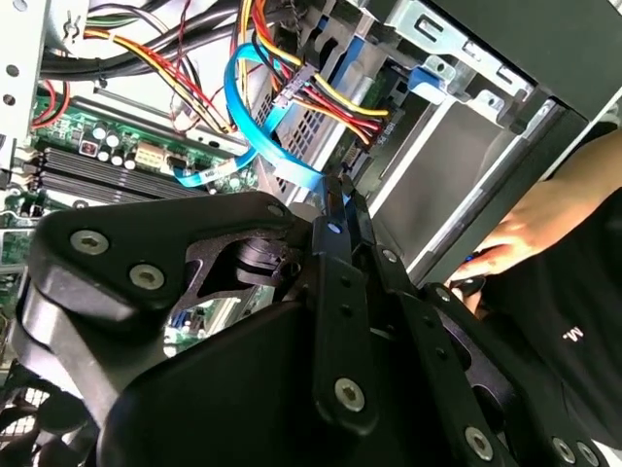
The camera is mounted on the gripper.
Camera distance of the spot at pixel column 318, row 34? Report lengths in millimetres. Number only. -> 235
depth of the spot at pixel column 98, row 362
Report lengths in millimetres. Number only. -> 64
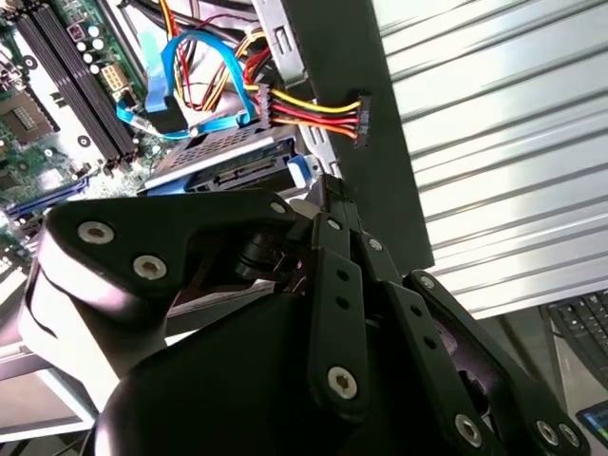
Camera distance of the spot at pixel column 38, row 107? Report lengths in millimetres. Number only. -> 343
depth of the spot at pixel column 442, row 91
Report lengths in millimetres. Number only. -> 349
